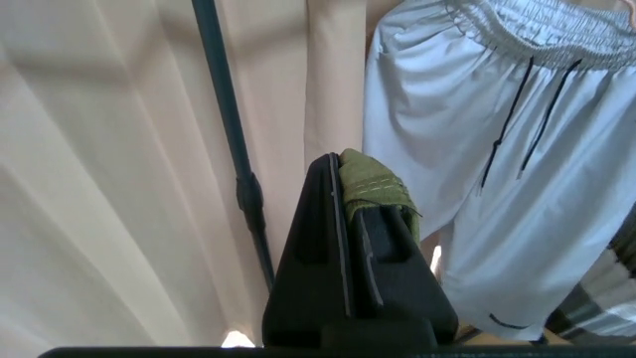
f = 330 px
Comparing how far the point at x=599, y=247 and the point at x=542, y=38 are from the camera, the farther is the point at x=599, y=247.
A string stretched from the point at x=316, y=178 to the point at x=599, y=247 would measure 59.6 cm.
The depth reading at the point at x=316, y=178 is 11.9 cm.
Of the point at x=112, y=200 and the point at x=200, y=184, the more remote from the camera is the point at x=200, y=184.
